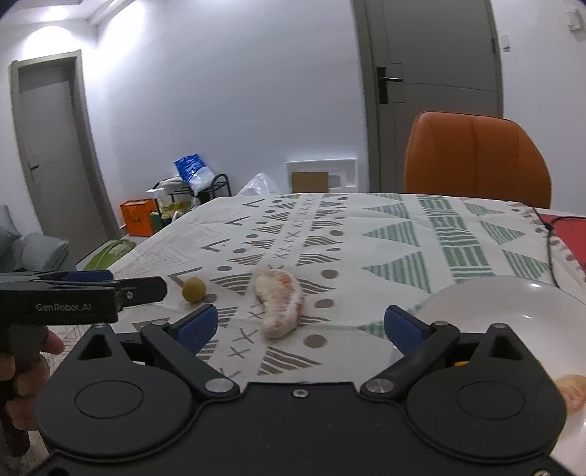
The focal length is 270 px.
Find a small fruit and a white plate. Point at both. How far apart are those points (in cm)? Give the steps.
Small fruit: at (193, 289), depth ≈ 27.0 cm
White plate: at (513, 311), depth ≈ 17.1 cm
Offset in the image plane ≈ 29.0 cm
Depth offset = 27.0 - 17.1 = 9.9 cm
Total distance = √(offset in the image plane² + depth offset²) = √(29.0² + 9.9²) = 30.6 cm
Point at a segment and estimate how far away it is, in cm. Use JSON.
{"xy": [280, 306], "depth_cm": 23.8}
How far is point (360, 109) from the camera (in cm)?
145.4
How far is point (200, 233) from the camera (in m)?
0.43
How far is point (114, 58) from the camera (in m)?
1.61
